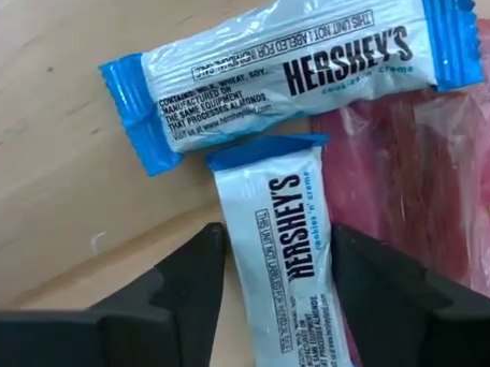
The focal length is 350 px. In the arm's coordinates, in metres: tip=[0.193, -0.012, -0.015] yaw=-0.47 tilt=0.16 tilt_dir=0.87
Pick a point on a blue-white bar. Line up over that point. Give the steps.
Blue-white bar: pixel (287, 253)
Going straight down, the gripper lands at: (279, 237)
Error right in the picture ≈ 0.000 m
Error up in the picture ≈ 0.001 m
Picture right, in the arm's axes = (cos(yaw), sin(yaw)) = (cos(-0.47), sin(-0.47)) = (0.892, -0.453)
Picture up, in the arm's axes = (-sin(yaw), cos(yaw)) = (0.453, 0.892)
Move = error right × picture right + error up × picture up = 0.000 × (0.892, -0.453) + 0.001 × (0.453, 0.892) = (0.000, 0.001) m
New position = tip + move = (0.193, -0.012) + (0.000, 0.001) = (0.193, -0.011) m
Distance to move = √(0.000² + 0.001²) = 0.001 m
Lined up before moving (within 0.02 m)? 0.001 < 0.02, so yes
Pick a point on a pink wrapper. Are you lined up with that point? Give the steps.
Pink wrapper: pixel (448, 185)
Going straight down, the gripper lands at: (279, 237)
Error right in the picture ≈ 0.050 m
Error up in the picture ≈ 0.017 m
Picture right, in the arm's axes = (cos(yaw), sin(yaw)) = (cos(-0.47), sin(-0.47)) = (0.892, -0.453)
Picture up, in the arm's axes = (-sin(yaw), cos(yaw)) = (0.453, 0.892)
Move = error right × picture right + error up × picture up = 0.050 × (0.892, -0.453) + 0.017 × (0.453, 0.892) = (0.052, -0.007) m
New position = tip + move = (0.193, -0.012) + (0.052, -0.007) = (0.245, -0.019) m
Distance to move = √(0.052² + (-0.007)²) = 0.052 m
Lined up (within 0.02 m)? 0.052 ≥ 0.02, so no
